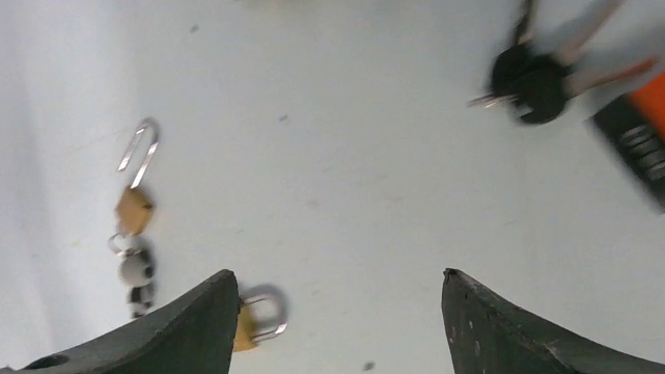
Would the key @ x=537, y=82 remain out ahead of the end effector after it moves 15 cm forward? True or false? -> False
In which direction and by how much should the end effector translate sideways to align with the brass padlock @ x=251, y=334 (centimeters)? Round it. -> 6 cm left
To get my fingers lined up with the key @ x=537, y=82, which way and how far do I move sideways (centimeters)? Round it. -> 8 cm right
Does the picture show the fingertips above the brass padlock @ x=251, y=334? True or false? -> True
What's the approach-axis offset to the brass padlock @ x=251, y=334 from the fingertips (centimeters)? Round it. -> 6 cm
